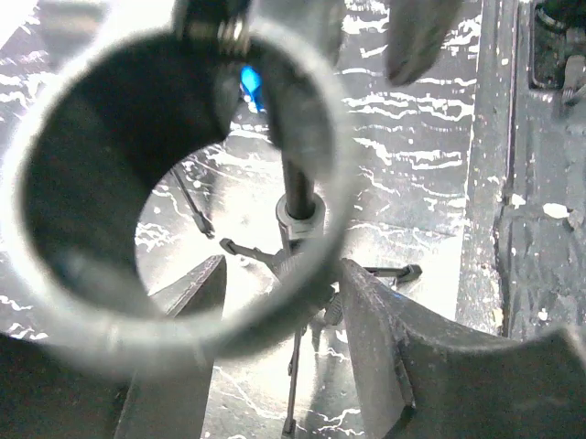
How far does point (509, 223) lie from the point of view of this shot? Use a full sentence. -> Point (509, 223) has a depth from the camera of 11.8in.
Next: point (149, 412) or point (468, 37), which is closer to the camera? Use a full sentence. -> Comparing how far point (149, 412) and point (468, 37) are from the camera, the nearer is point (149, 412).
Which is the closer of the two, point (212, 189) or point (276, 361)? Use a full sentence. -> Comparing point (212, 189) with point (276, 361), the nearer to the camera is point (276, 361).
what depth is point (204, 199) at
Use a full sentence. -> The z-distance from the camera to point (204, 199) is 14.3in.
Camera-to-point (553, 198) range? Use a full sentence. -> In this image, the depth of point (553, 198) is roughly 11.8in.
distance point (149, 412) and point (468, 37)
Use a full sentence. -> The straight-line distance between point (149, 412) and point (468, 37) is 18.1in.
